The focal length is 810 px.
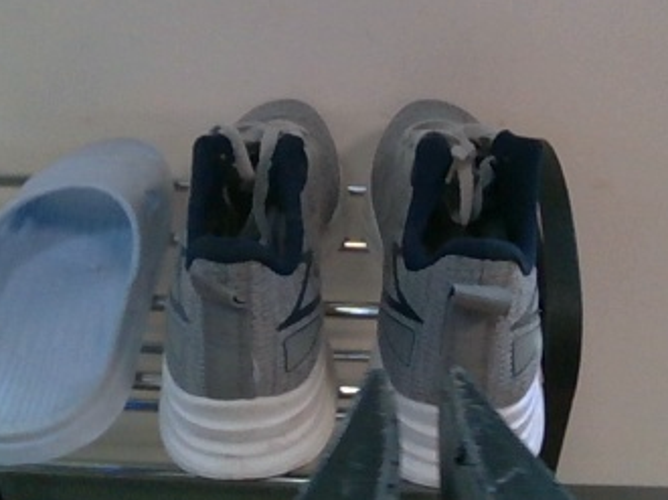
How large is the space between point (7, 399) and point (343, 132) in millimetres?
284

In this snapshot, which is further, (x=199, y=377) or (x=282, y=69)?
(x=282, y=69)

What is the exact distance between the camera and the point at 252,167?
1.323ft

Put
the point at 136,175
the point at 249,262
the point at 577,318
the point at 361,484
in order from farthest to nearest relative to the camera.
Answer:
1. the point at 136,175
2. the point at 577,318
3. the point at 249,262
4. the point at 361,484

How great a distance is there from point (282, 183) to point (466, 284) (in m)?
0.120

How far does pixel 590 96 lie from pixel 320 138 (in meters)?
0.194

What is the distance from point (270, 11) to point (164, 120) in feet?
0.370

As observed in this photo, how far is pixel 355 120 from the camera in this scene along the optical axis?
1.823 feet

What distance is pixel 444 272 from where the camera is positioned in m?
0.302

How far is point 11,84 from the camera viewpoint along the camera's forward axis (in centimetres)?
55.5

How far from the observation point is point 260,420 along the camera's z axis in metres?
0.340

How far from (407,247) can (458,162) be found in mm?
65

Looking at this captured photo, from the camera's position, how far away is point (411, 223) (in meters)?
0.346

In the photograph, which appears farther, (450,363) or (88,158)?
(88,158)

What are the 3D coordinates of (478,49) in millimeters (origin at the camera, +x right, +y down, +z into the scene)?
(95, -131, 521)

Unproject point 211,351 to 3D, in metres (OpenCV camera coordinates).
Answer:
(-0.048, 0.040, 0.323)

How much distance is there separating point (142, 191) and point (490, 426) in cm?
40.9

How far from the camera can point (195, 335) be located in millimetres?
324

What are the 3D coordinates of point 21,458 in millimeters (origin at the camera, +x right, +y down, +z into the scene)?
(-138, 92, 362)

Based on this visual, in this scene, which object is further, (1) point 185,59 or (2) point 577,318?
(1) point 185,59

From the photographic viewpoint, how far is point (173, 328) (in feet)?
1.108

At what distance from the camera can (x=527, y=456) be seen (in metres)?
0.082

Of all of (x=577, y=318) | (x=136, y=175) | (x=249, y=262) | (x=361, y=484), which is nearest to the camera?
(x=361, y=484)
